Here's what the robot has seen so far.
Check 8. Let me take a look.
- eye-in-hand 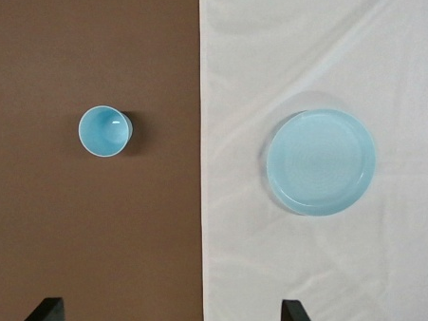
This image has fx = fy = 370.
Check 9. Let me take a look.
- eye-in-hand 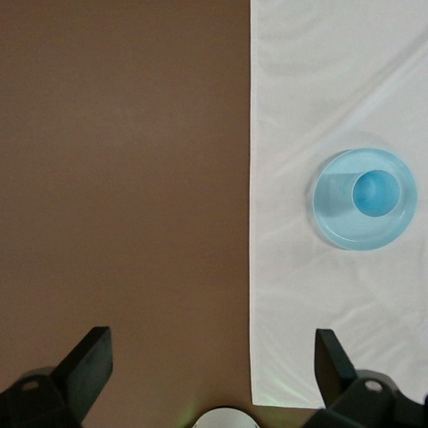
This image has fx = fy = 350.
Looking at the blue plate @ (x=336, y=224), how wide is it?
Around 18.8cm
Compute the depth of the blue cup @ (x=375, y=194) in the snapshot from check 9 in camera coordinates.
Around 60.6cm
